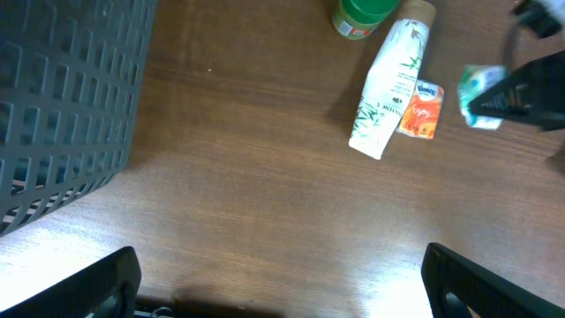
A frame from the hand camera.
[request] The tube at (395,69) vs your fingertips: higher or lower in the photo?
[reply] Higher.
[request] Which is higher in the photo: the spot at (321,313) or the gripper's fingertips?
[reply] The gripper's fingertips.
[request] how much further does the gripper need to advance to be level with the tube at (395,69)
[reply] 33.0cm.
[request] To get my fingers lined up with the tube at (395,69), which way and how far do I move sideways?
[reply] Right by 15.0cm.
